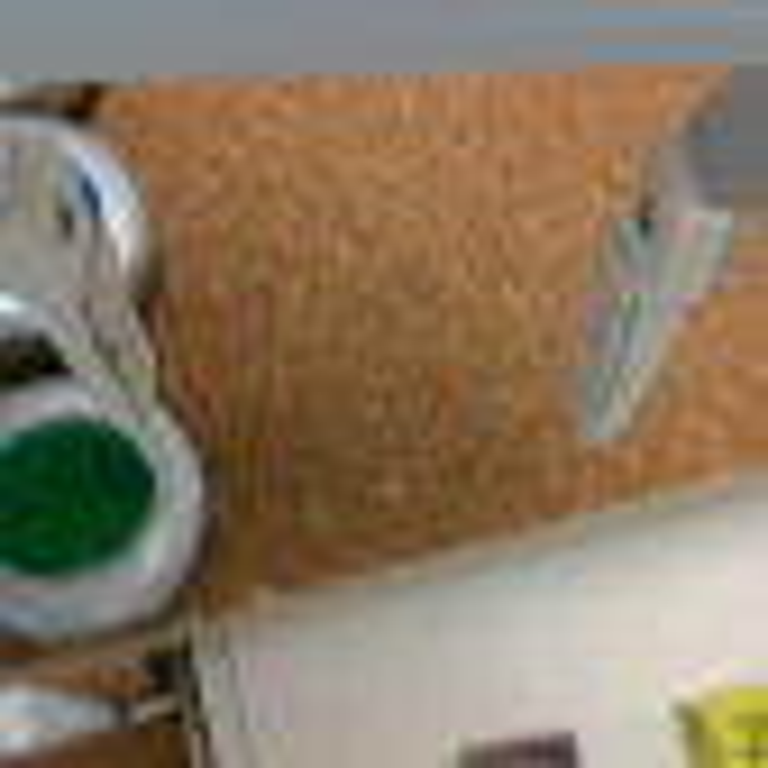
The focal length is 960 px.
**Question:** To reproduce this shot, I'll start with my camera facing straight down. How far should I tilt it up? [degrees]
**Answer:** 21°

